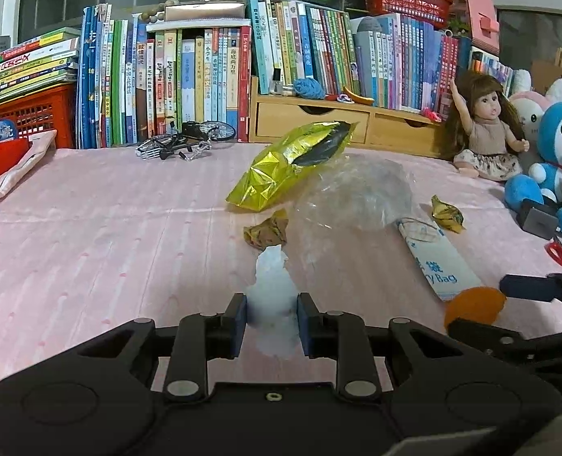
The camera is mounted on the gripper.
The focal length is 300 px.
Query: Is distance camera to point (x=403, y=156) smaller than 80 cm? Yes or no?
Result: yes
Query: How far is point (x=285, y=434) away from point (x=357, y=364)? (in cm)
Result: 2.9 cm
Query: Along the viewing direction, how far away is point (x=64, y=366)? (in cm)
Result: 5.5 cm
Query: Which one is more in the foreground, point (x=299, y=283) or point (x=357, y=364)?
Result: point (x=357, y=364)
